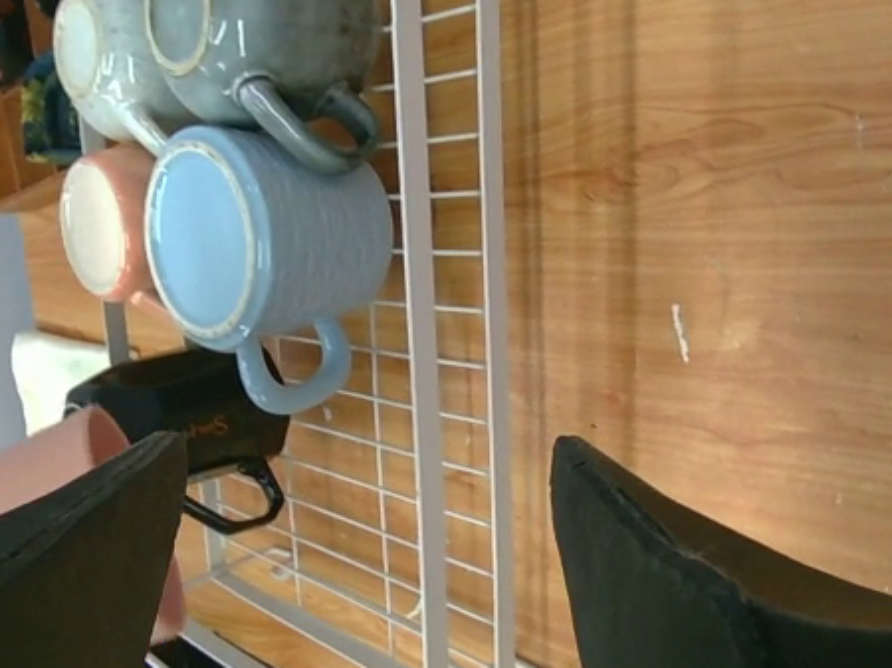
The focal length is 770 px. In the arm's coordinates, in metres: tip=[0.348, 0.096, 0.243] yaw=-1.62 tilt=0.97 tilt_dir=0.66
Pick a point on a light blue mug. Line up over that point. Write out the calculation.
Light blue mug: at (266, 246)
Going straight down, the gripper lands at: (769, 328)
Error right in the picture ≈ -0.162 m
Error up in the picture ≈ 0.031 m
Picture right, in the arm's axes = (cos(yaw), sin(yaw)) = (cos(-1.62), sin(-1.62)) = (-0.049, -0.999)
Picture up, in the arm's axes = (-sin(yaw), cos(yaw)) = (0.999, -0.049)
Move = error right × picture right + error up × picture up = -0.162 × (-0.049, -0.999) + 0.031 × (0.999, -0.049) = (0.039, 0.160) m
Goal = tip + move = (0.348, 0.096) + (0.039, 0.160) = (0.387, 0.256) m
Length of the move = √(0.039² + 0.160²) = 0.165 m
Lined up already (within 0.02 m)? 0.165 ≥ 0.02, so no
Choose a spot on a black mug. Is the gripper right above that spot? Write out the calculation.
Black mug: at (187, 391)
Going straight down, the gripper lands at: (769, 328)
Error right in the picture ≈ -0.269 m
Error up in the picture ≈ -0.054 m
Picture right, in the arm's axes = (cos(yaw), sin(yaw)) = (cos(-1.62), sin(-1.62)) = (-0.049, -0.999)
Picture up, in the arm's axes = (-sin(yaw), cos(yaw)) = (0.999, -0.049)
Move = error right × picture right + error up × picture up = -0.269 × (-0.049, -0.999) + (-0.054) × (0.999, -0.049) = (-0.041, 0.271) m
Goal = tip + move = (0.348, 0.096) + (-0.041, 0.271) = (0.307, 0.367) m
Length of the move = √((-0.041)² + 0.271²) = 0.274 m
Lined up (within 0.02 m)? 0.274 ≥ 0.02, so no
